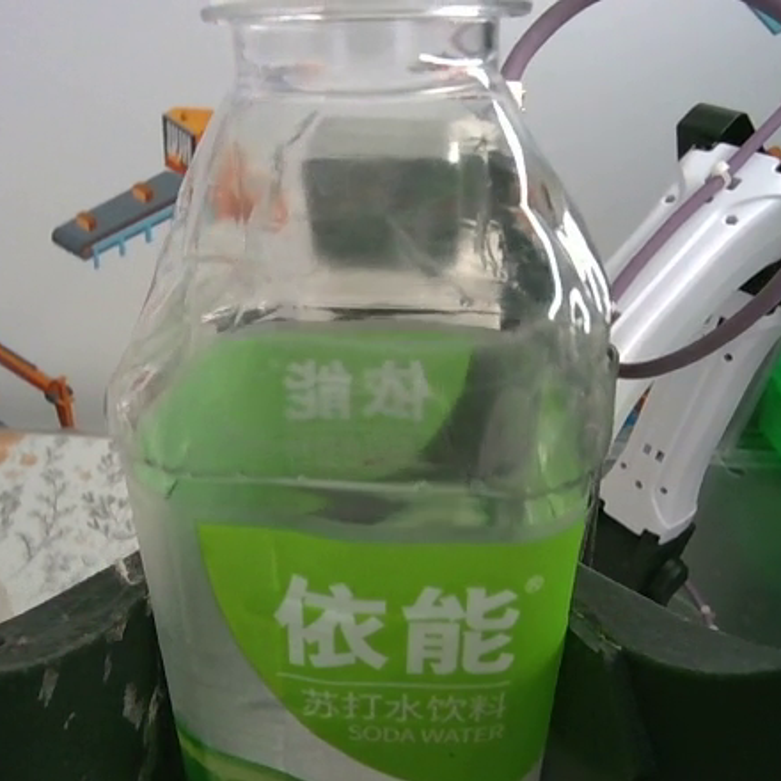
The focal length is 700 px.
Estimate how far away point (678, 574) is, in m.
0.53
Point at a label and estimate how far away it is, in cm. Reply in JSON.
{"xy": [414, 655], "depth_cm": 7.4}
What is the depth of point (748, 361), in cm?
43.3
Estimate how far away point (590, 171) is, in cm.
69.4
